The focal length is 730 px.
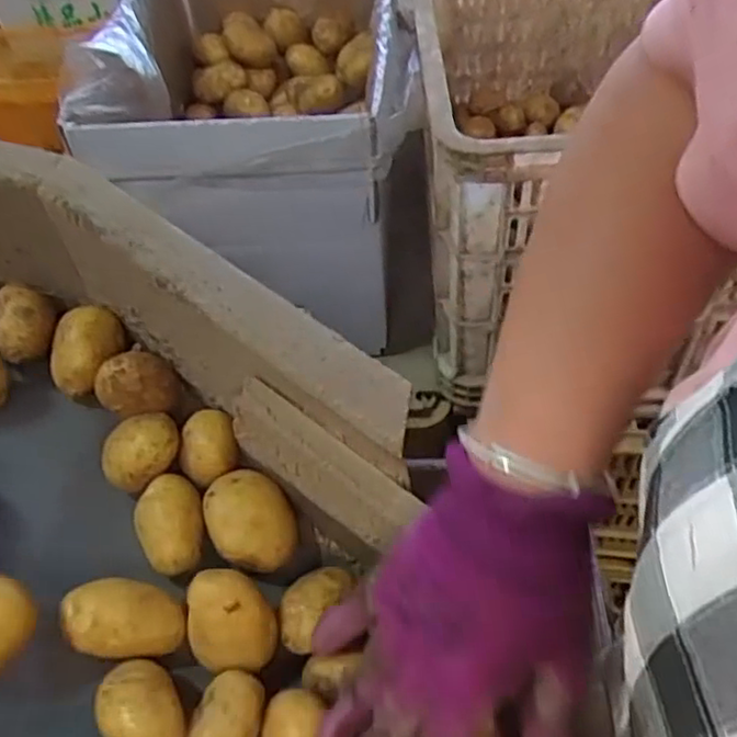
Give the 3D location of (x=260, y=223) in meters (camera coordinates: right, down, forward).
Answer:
(-0.099, -0.133, 0.668)

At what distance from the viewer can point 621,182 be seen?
305mm

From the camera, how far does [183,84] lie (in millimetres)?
886

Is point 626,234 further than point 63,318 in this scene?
No

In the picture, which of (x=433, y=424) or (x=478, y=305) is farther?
(x=433, y=424)

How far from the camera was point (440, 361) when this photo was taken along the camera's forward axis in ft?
2.409

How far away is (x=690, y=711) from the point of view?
0.173 m

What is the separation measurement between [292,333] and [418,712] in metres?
0.191

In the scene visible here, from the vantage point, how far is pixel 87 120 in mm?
613

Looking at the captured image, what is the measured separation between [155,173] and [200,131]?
60mm

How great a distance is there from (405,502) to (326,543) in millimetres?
99

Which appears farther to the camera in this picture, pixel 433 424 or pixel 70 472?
pixel 433 424

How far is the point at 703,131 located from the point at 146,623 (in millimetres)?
331

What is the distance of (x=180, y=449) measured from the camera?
42.6 centimetres

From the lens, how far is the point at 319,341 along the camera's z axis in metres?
0.383

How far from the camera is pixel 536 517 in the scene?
0.281 m

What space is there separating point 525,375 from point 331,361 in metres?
0.117

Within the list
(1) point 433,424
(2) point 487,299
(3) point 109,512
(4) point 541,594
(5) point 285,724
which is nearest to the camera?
(4) point 541,594

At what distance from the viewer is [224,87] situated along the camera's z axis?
2.775 feet

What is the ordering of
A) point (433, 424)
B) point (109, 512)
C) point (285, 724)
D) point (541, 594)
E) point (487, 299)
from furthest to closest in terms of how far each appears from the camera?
1. point (433, 424)
2. point (487, 299)
3. point (109, 512)
4. point (285, 724)
5. point (541, 594)

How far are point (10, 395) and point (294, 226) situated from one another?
12.06 inches

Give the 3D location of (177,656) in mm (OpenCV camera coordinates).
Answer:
(-100, 150, 380)

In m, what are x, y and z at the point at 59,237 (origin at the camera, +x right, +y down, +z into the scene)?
(-0.189, -0.080, 0.447)
